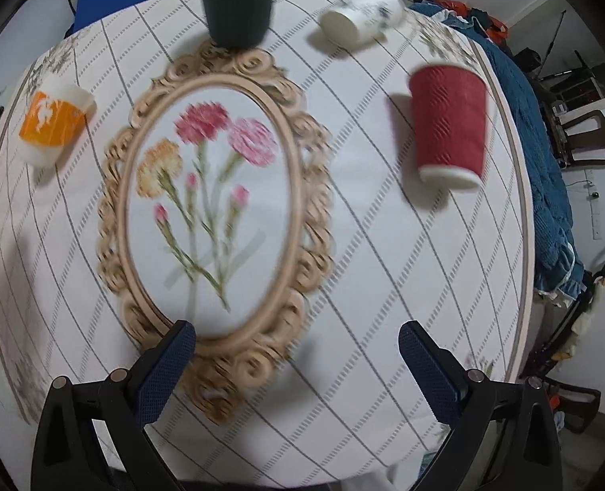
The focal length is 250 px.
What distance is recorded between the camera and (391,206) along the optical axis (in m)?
0.208

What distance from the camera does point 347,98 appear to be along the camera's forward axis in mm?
205

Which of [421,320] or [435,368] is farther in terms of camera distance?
[421,320]

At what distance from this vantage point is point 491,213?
0.765 ft

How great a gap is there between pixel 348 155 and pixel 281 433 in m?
0.268

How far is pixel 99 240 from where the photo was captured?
0.165m

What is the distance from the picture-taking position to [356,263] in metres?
0.202

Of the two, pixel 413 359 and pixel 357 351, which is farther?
pixel 357 351

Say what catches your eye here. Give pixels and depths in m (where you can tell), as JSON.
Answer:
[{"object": "red ribbed cup", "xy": [450, 125], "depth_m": 0.157}, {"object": "white cup", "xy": [361, 15]}, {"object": "orange-and-white cup", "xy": [53, 121]}, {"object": "round striped tablecloth", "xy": [378, 284], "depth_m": 0.205}, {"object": "dark cup", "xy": [236, 13]}]

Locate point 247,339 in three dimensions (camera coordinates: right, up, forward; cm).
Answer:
(-4.5, -7.6, 18.6)

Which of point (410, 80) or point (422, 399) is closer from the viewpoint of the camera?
point (410, 80)

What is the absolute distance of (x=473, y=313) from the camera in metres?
0.226

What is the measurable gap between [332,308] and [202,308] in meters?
0.106

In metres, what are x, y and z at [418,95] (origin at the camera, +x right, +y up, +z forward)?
(0.107, 0.138, 0.176)

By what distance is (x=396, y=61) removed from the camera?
21.8 cm

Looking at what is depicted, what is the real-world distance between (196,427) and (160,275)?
15.5cm

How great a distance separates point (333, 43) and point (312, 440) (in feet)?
1.397

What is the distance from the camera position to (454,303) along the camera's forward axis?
22.0 cm
